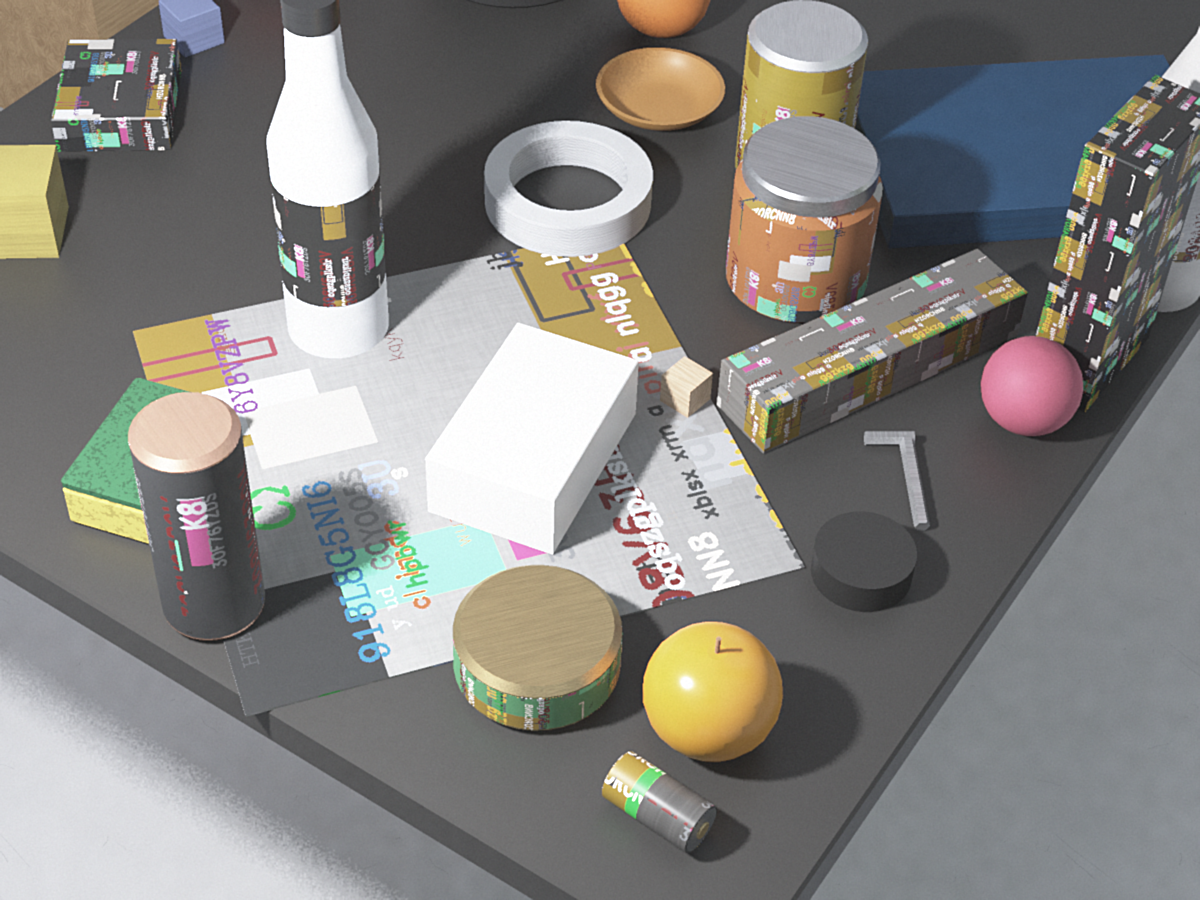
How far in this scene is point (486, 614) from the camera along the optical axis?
1005mm

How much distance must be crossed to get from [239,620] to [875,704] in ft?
1.073

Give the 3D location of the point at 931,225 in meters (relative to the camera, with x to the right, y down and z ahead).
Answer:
(0.207, -0.140, 1.255)

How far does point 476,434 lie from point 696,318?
0.649 ft

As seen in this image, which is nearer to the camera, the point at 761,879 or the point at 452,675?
the point at 761,879

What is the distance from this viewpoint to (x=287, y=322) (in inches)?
46.91

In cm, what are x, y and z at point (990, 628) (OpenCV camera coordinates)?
(20.9, 9.6, 107.7)

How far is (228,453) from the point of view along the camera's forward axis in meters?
0.946

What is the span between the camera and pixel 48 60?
231.8 centimetres

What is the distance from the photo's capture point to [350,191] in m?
1.096

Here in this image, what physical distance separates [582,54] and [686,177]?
0.150m

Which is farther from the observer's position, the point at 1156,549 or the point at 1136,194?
the point at 1156,549

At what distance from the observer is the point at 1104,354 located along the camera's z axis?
1.140 m

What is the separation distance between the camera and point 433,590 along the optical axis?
1.060 metres

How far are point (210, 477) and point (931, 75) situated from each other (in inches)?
24.83

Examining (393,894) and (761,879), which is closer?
(761,879)

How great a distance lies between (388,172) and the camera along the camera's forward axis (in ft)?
4.277
